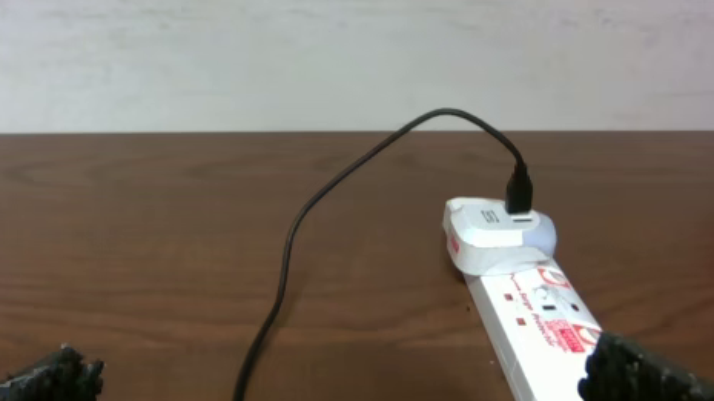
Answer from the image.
* **camera range to the spot at pixel (x=676, y=352):** 32.9 centimeters.
* **the spot at pixel (x=161, y=100) distance to camera:** 58.3 centimeters.
* **camera-nearest of the spot at pixel (x=676, y=45) and the spot at pixel (x=429, y=240):** The spot at pixel (x=429, y=240).
